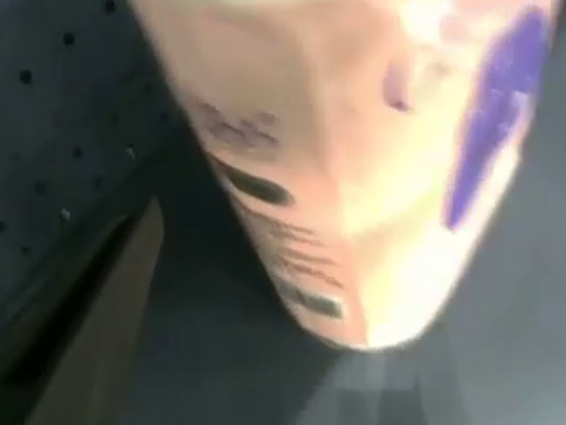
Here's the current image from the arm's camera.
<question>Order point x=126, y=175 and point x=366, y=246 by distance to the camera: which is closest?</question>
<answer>Point x=366, y=246.</answer>
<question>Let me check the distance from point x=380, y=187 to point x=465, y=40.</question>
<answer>~0.039m.</answer>
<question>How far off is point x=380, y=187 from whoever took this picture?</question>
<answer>~0.140m.</answer>
